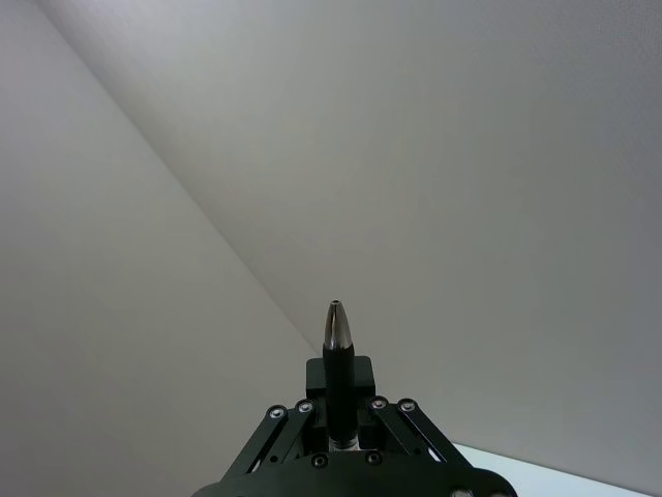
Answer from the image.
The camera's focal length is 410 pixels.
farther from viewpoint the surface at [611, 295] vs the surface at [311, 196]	the surface at [311, 196]
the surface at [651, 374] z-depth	29 cm
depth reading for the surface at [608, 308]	29 cm
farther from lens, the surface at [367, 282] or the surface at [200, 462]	the surface at [200, 462]
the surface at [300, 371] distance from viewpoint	90 cm
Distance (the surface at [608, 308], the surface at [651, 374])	6 cm
